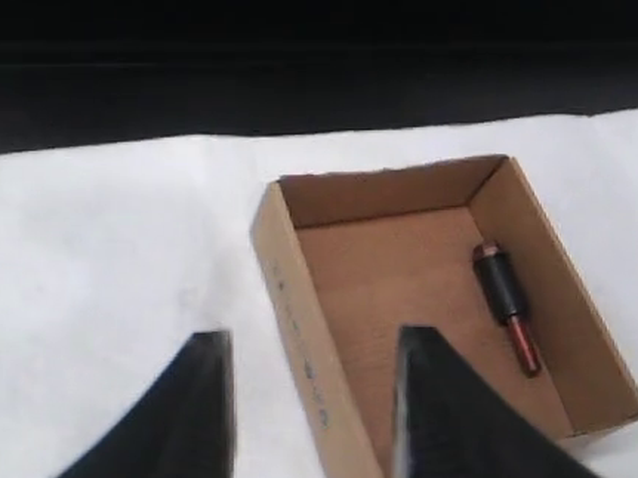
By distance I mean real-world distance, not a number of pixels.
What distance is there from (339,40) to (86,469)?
0.452 metres

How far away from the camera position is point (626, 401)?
14.51 inches

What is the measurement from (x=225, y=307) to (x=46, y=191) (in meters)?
0.110

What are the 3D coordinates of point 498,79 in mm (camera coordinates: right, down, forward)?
(132, -118, 534)

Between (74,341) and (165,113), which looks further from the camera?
(165,113)

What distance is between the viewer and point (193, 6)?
0.439 m

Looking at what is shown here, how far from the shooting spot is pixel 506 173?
1.373 feet

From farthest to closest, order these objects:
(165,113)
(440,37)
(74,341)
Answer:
(440,37) > (165,113) > (74,341)

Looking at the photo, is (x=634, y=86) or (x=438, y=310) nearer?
(x=438, y=310)

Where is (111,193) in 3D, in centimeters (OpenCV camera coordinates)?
(-11.0, -2.4, 38.5)

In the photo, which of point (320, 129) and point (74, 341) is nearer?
point (74, 341)

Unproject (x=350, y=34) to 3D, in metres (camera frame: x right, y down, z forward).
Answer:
(0.022, -0.143, 0.501)

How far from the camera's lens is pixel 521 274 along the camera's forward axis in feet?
1.375

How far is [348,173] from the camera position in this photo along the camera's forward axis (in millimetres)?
379

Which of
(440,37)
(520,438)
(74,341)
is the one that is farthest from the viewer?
(440,37)

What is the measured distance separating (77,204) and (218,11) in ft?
0.515

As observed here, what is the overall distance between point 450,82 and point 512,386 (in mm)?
223

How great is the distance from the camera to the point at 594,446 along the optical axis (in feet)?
1.324

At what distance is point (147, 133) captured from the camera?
0.416 meters

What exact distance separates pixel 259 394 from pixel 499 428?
0.282 metres

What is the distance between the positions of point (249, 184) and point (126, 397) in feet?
0.444

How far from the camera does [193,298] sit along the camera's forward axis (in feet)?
1.220

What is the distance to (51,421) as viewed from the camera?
326 mm
